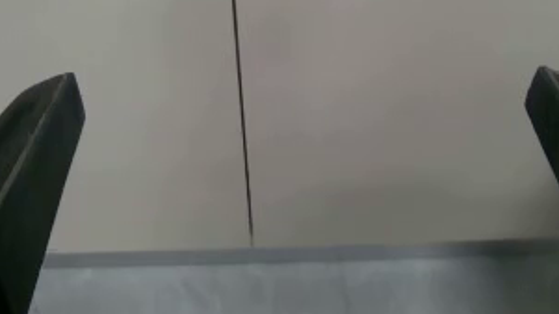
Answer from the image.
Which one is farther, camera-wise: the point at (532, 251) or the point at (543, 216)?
the point at (532, 251)
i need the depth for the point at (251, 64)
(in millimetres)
~520 millimeters
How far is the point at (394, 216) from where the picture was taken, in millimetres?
~693 millimeters
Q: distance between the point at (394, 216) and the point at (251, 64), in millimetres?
~272 millimeters
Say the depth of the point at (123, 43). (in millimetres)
~496 millimeters
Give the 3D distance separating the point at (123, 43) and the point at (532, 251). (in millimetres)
~605 millimeters
